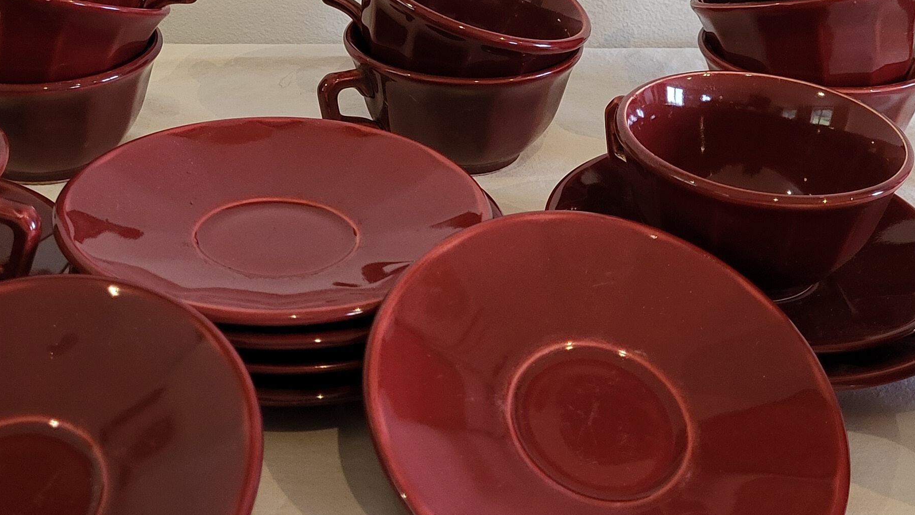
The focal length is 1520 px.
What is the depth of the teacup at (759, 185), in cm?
54.1
